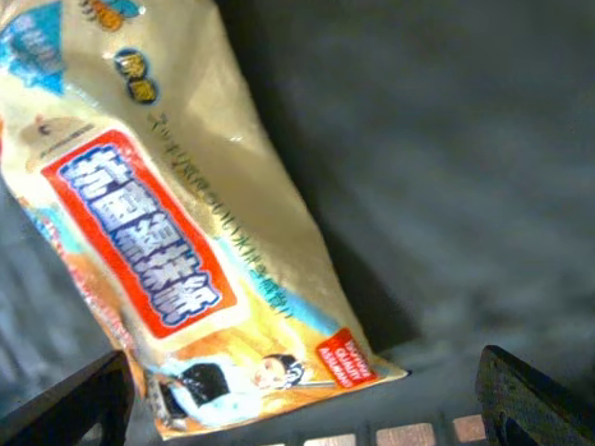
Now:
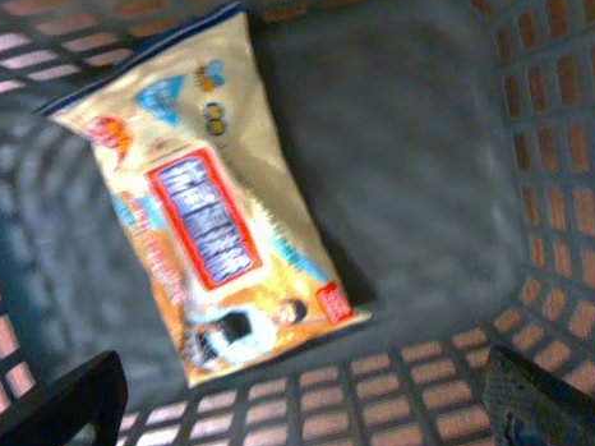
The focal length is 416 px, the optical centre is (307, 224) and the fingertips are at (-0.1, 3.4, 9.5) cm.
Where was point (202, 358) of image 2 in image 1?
[168, 415]
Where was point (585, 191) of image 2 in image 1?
out of view
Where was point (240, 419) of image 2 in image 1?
out of view
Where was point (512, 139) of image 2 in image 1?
out of view
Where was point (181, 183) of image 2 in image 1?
[99, 183]
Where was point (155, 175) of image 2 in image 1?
[57, 173]
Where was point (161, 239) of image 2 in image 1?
[84, 266]
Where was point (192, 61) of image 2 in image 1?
out of view
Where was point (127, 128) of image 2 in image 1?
out of view
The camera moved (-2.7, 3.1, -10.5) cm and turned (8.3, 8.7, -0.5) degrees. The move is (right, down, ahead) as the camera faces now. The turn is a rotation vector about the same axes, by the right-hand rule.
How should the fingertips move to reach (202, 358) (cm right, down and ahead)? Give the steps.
In image 1: (168, 415)
Lens distortion: small
Corrected for the turn = (168, 415) rotated by (-8.3, -8.7, 0.5) degrees = (75, 509)
Disparity in y = 509 - 358 = 151 px
Pixels from centre = 509 - 224 = 285 px
Depth = (focal length × move down - pixels from centre × move ahead) / disparity = (416 × 3.1 - 285 × (-10.5)) / 151 = (1289.6 - (-2992.5)) / 151 = 4282.1 / 151 = 28.4 cm
Right of the camera = (x - centre x) × depth / focal length = (202 - 307) × 28.4 / 416 = -7.2 cm
Down from the camera = (y - centre y) × depth / focal length = (358 - 224) × 28.4 / 416 = 9.1 cm
Offset = (right, down, depth) - fingertips = (-7.2, 9.1, 28.4) - (-0.1, 3.4, 9.5) = (-7.1, 5.7, 18.9) cm
Between the fingers? no
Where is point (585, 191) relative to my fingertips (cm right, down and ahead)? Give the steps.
In image 1: out of view, so can't triangulate
Estimated depth ≈ 22.1 cm
Right of the camera = (x - centre x) × depth / focal length = (585 - 307) × 22.1 / 416 = 14.8 cm
Down from the camera = (y - centre y) × depth / focal length = (191 - 224) × 22.1 / 416 = -1.8 cm
Offset = (right, down, depth) - fingertips = (14.8, -1.8, 22.1) - (-0.1, 3.4, 9.5) = (14.9, -5.2, 12.6) cm
Between the fingers? no
